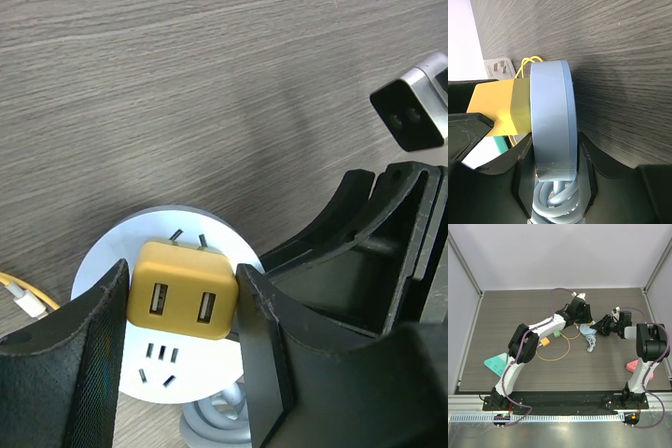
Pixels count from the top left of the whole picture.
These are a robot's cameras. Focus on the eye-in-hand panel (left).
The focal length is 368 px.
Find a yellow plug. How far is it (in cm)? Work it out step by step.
Position in the image: (180, 290)
Edges: (133, 280), (235, 300)
Size in pixels = √((235 - 133)² + (300 - 280)²) = 104 px
Actual size ≈ 3.9 cm
Depth = focal length · actual size / size in pixels = 368 · 3.9 / 104 = 13.8 cm
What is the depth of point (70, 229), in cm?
20.2
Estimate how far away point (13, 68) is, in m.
0.19
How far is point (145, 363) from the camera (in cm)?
18.1
